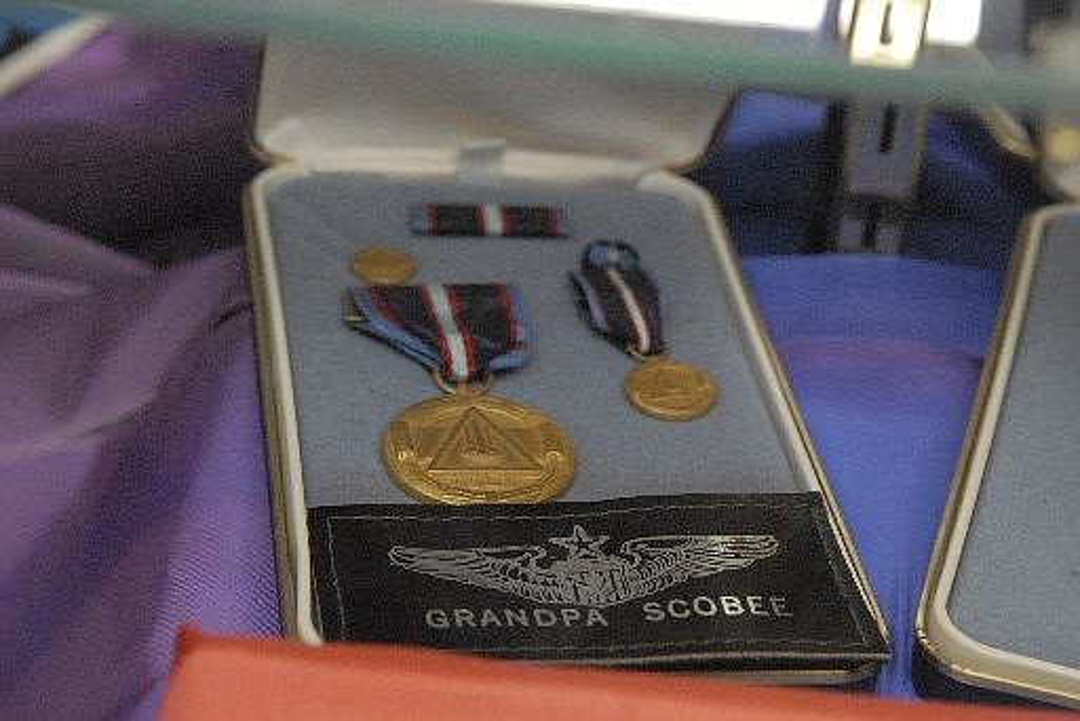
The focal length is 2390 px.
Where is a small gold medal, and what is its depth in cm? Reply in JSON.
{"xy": [477, 452], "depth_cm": 42.5}
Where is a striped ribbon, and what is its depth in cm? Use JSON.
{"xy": [448, 325], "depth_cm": 45.4}
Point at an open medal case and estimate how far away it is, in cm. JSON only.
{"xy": [566, 378], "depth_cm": 45.2}
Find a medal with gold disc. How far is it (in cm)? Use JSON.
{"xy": [465, 410], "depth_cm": 43.5}
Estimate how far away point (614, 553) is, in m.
0.405
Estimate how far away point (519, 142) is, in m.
0.524
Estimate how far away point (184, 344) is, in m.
0.460
